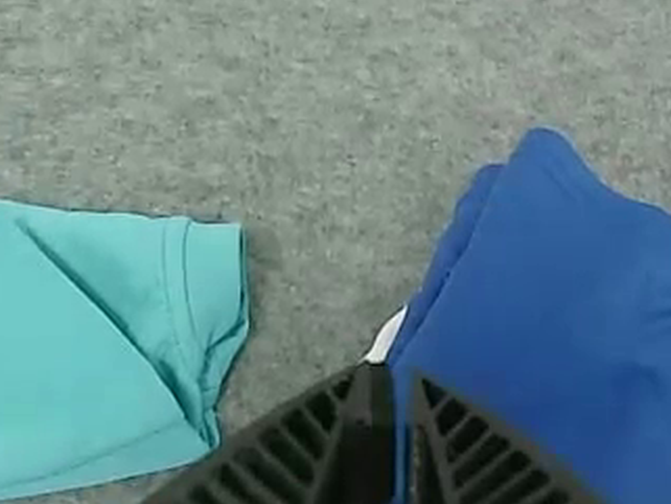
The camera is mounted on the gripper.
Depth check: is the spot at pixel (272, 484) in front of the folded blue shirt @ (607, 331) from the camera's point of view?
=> Yes
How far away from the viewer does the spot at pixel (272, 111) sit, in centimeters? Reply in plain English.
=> From the viewpoint of this photo, the spot at pixel (272, 111) is 44.3 cm away.
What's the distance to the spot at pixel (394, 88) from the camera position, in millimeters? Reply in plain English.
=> From the viewpoint of this photo, the spot at pixel (394, 88) is 462 mm away.
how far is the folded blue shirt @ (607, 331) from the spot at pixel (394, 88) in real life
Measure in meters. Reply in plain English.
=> The distance of the spot at pixel (394, 88) from the folded blue shirt @ (607, 331) is about 0.164 m.
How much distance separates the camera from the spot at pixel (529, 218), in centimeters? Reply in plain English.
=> The camera is separated from the spot at pixel (529, 218) by 38.2 cm.
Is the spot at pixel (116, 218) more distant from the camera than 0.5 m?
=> No
